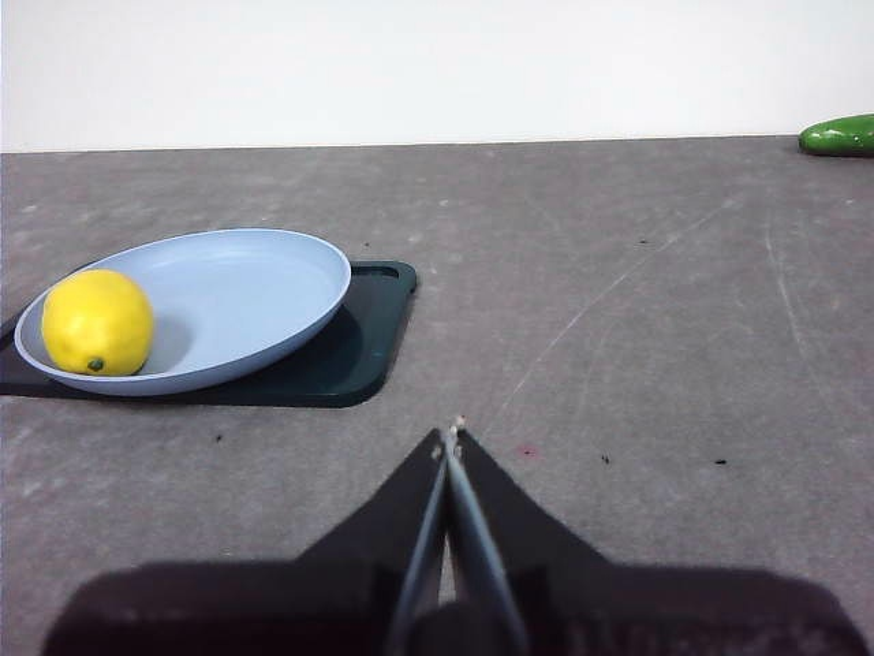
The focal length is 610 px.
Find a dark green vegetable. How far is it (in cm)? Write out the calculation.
Position in the image: (841, 137)
Opposite edges: (836, 119), (836, 155)
Span in the image = 155 - 119 = 36 px
Physical span ≈ 3.6 cm
Distance from the camera = focal length * physical span / span in the image = 610 * 3.6 / 36 = 61.0 cm
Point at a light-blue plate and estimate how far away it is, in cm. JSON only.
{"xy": [241, 297], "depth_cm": 43.3}
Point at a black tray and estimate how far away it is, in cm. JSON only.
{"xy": [342, 368], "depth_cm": 36.0}
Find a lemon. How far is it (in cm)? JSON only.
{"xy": [99, 321], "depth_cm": 32.4}
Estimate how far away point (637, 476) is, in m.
0.287
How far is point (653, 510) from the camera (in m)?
0.270
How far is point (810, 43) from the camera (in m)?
0.667
